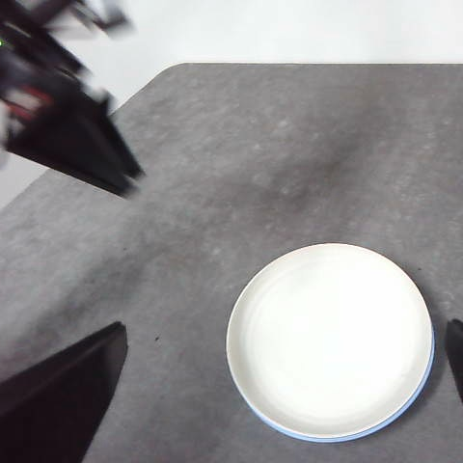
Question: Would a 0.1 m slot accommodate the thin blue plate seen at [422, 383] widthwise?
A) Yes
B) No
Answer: B) No

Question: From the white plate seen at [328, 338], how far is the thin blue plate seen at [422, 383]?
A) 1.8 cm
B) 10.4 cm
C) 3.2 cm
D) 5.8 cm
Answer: B) 10.4 cm

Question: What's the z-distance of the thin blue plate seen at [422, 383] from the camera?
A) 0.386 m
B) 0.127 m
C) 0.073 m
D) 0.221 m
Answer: A) 0.386 m

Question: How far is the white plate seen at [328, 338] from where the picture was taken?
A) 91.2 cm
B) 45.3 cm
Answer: B) 45.3 cm

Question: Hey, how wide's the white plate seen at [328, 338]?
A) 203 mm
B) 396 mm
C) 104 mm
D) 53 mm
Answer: A) 203 mm

